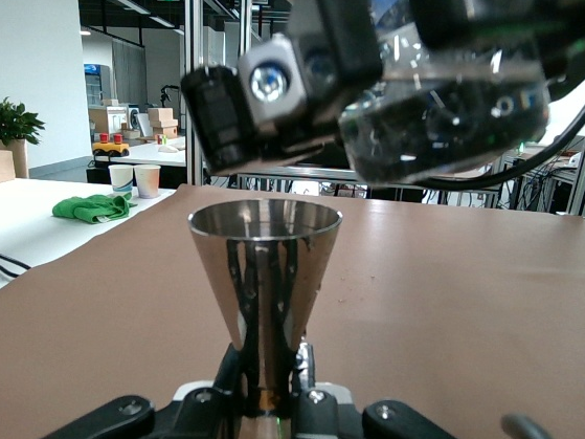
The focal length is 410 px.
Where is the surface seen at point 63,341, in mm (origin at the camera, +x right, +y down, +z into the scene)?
(-258, 137, 453)

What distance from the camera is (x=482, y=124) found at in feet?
0.41

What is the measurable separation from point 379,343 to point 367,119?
1.325 ft

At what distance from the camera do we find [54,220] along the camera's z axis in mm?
904

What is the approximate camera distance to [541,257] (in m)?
0.82

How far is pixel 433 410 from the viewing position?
37.7 centimetres

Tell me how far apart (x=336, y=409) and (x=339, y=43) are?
10.6cm

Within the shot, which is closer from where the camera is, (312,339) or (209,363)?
(209,363)

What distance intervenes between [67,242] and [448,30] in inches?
32.34

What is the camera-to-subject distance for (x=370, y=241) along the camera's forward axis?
2.816 ft

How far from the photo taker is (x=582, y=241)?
93.9 centimetres

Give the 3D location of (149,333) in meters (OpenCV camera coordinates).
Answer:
(-0.169, 0.135, 0.476)

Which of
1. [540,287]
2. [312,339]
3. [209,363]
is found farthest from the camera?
[540,287]

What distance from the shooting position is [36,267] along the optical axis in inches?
25.14

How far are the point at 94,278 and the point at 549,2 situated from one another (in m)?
0.64

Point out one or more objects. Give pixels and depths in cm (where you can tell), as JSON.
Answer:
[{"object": "glass cup", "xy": [449, 118]}, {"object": "metal jigger", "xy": [265, 286], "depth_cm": 11.4}]

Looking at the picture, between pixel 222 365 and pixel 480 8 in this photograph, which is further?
pixel 222 365

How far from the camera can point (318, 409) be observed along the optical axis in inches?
4.41
